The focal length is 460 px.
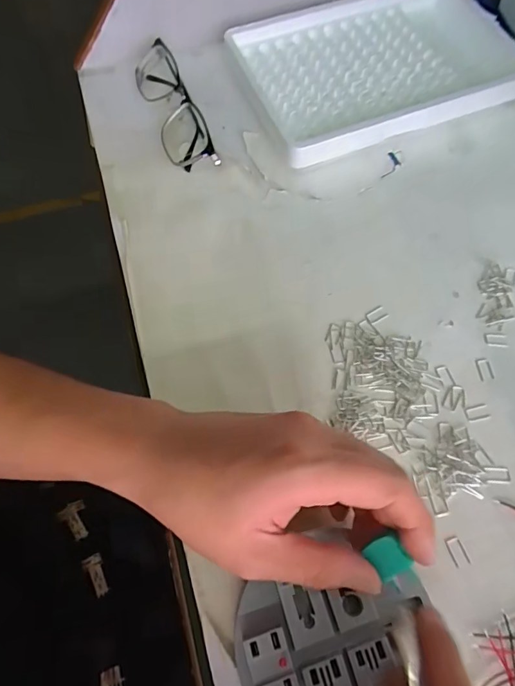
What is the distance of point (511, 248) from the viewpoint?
1.153 feet

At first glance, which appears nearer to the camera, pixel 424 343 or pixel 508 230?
pixel 424 343

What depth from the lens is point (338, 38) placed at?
0.435m

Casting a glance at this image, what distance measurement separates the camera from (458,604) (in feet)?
0.812

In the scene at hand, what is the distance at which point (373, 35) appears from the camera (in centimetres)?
43.6

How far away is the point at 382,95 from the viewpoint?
15.61 inches

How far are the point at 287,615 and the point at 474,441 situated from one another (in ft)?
0.500

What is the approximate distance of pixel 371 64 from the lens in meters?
0.419

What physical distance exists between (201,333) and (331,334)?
0.092 m

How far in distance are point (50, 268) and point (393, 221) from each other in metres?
1.308

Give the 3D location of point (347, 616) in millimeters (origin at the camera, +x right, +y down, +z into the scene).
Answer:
(46, 140, 234)

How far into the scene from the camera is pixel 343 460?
19.7 centimetres

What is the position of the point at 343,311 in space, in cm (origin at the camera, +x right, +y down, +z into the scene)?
(6.2, -2.3, 32.6)

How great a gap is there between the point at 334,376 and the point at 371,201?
0.157 meters

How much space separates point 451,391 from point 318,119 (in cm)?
25.3

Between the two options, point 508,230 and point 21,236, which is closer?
point 508,230

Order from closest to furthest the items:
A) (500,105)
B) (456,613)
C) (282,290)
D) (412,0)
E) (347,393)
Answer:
(456,613), (347,393), (282,290), (500,105), (412,0)

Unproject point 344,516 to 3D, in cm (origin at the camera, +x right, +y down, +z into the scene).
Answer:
(4.8, 9.6, 25.1)

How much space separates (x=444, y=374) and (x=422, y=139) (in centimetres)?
21.4

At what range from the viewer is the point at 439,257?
1.129 feet

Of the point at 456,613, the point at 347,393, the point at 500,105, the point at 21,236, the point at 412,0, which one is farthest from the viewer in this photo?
the point at 21,236

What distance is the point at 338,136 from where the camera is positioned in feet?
1.189

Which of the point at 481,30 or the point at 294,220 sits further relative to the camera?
the point at 481,30
